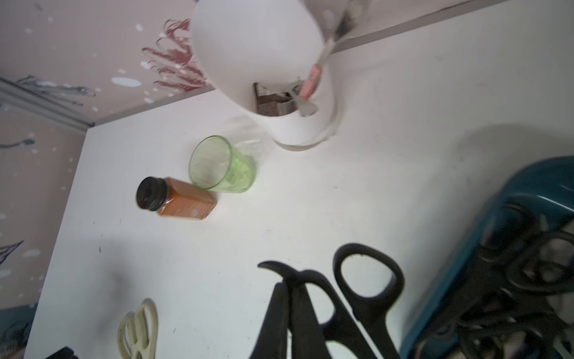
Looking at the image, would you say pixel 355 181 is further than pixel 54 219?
No

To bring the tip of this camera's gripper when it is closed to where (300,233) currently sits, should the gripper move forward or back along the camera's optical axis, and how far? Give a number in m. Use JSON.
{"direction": "forward", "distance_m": 0.185}

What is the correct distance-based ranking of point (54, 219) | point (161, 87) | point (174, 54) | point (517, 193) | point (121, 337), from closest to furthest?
point (517, 193), point (121, 337), point (174, 54), point (161, 87), point (54, 219)

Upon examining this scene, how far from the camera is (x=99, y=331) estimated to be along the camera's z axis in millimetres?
361

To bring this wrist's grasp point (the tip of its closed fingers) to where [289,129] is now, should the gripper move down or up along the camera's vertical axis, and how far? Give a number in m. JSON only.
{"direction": "up", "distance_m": 0.105}

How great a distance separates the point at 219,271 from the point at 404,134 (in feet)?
1.05

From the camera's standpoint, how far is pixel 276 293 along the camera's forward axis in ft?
0.28

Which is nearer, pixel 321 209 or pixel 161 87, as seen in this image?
pixel 321 209

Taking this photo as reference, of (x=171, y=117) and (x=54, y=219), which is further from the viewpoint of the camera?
(x=54, y=219)

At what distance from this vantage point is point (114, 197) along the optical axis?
0.43 m

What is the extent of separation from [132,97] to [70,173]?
0.28 metres

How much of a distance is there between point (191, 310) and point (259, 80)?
33.1 centimetres

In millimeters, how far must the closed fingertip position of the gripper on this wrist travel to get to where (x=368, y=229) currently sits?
188

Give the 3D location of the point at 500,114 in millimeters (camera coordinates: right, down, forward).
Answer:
(250, -70, 234)

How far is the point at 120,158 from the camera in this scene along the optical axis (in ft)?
1.51

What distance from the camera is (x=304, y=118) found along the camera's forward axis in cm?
23.2

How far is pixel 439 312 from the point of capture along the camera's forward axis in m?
0.19

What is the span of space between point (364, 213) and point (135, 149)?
489mm

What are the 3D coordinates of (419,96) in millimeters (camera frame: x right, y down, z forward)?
(178, -102, 269)

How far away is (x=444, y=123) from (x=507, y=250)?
0.14 metres

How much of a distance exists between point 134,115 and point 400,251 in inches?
23.53

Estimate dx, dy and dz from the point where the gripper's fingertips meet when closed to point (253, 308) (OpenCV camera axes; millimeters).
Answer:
(-46, 117, 183)

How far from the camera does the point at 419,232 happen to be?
0.23 meters

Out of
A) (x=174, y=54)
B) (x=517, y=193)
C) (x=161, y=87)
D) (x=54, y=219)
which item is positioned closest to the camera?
(x=517, y=193)

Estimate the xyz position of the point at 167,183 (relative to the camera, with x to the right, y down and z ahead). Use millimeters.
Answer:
(-159, 6, 271)

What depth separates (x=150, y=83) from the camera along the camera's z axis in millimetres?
471

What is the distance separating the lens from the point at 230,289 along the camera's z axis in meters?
0.30
